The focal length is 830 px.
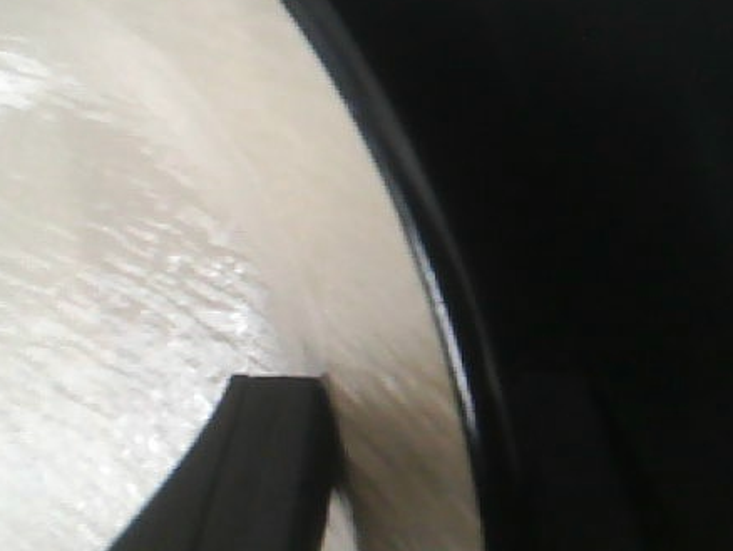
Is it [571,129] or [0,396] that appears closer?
[571,129]

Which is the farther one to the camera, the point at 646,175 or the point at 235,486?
the point at 646,175

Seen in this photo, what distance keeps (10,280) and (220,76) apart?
0.073 m

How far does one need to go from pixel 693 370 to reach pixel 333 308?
6.2 cm

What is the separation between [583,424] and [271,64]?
0.184 feet

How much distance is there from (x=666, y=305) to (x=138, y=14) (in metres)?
0.092

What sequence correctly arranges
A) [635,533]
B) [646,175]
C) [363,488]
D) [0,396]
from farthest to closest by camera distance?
[0,396] > [646,175] > [363,488] > [635,533]

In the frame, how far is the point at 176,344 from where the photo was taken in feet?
0.469

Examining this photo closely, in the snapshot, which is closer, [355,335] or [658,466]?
[355,335]

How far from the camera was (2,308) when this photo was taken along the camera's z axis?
0.538 feet

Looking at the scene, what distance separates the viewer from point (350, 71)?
89mm

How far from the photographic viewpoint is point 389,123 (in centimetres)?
8.9

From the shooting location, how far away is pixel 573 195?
0.447 ft

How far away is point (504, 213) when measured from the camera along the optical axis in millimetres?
143

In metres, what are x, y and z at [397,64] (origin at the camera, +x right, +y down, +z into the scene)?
(0.006, -0.038, 0.147)

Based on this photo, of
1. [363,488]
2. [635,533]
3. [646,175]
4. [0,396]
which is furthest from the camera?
[0,396]

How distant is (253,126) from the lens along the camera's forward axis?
111 millimetres

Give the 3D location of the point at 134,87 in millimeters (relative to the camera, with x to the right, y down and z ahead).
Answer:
(-36, -29, 131)

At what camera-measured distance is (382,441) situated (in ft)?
0.325

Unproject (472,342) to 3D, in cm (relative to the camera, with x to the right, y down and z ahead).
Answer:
(1.1, 0.7, 8.8)

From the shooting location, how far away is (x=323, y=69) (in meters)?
0.093

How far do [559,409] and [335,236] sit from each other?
3.5cm

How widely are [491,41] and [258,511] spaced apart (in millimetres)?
89
